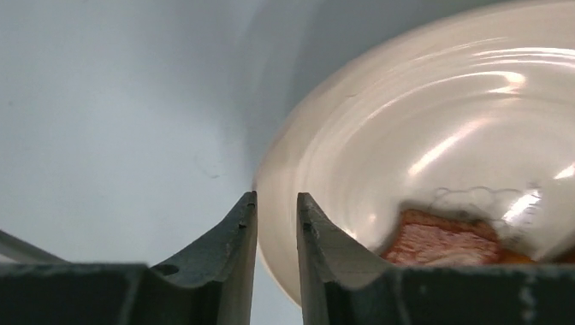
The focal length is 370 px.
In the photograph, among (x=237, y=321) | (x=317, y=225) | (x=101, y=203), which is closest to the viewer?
(x=237, y=321)

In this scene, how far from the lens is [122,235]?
242mm

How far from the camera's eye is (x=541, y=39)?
12.0cm

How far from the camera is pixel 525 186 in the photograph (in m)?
0.145

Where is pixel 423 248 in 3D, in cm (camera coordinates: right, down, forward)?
(6.0, 3.8, 16.2)

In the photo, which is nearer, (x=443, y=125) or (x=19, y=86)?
(x=443, y=125)

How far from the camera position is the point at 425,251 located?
0.533 feet

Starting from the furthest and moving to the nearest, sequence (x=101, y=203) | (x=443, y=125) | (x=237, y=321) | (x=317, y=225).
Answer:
(x=101, y=203)
(x=443, y=125)
(x=317, y=225)
(x=237, y=321)

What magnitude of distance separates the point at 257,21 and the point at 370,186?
0.082 m

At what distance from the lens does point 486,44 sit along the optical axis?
0.407 ft

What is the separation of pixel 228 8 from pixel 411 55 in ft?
0.230

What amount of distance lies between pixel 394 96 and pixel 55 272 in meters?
0.129

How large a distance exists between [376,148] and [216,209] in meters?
0.098

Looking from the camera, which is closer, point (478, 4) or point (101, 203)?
point (478, 4)

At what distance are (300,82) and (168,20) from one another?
0.193 feet

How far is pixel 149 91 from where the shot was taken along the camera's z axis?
0.550 feet

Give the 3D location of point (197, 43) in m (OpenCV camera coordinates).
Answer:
(-0.037, -0.049, 0.149)

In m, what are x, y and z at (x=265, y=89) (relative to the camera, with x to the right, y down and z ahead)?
(-0.009, -0.031, 0.154)

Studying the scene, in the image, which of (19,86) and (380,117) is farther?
(19,86)

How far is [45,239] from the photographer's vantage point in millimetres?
264

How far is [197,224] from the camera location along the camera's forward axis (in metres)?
0.217

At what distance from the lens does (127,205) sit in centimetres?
22.2

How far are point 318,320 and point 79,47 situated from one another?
0.516 feet
